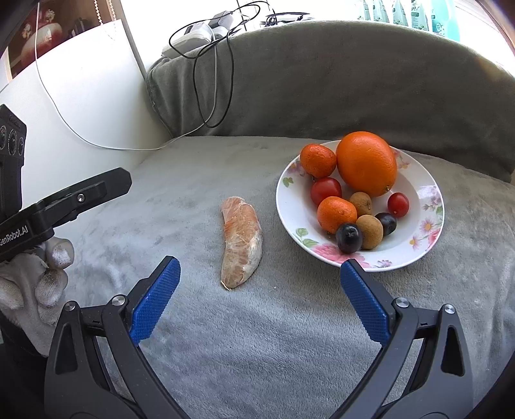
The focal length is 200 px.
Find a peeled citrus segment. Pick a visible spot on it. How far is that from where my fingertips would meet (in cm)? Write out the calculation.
Where the fingertips would meet: at (260, 258), depth: about 12.9 cm
Peeled citrus segment: at (242, 228), depth: about 18.6 cm
Ahead = object depth - fingertip depth = 18.6 - 12.9 = 5.7 cm
Right of the fingertips: about -1.6 cm
Down from the fingertips: about -1.3 cm
Total distance = sqrt(ahead^2 + right^2 + down^2) = sqrt(5.7^2 + (-1.6)^2 + (-1.3)^2) = 6.1 cm
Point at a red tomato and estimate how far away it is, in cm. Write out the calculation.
Position in the image: (326, 187)
Edges: (310, 195), (340, 184)
Span in the image = sqrt((340 - 310)^2 + (195 - 184)^2) = 32 px
Actual span: about 3.3 cm
Distance from the camera = focal length * actual span / span in the image = 200 * 3.3 / 32 = 20.6 cm
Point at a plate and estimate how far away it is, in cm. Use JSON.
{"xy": [417, 231], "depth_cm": 13.5}
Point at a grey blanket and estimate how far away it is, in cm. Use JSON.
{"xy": [283, 345], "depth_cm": 12.2}
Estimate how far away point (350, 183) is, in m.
0.186
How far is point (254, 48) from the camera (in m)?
0.242
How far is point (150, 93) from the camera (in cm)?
37.1
